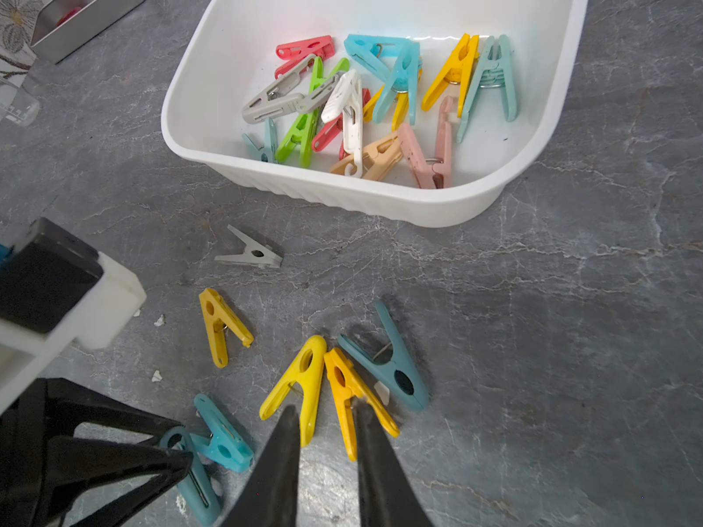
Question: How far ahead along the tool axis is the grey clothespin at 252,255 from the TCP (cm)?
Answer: Approx. 13.6 cm.

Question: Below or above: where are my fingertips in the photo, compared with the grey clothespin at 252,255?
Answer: Below.

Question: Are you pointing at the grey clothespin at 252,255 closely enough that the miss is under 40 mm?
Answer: No

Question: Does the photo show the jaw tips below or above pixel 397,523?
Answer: Above.

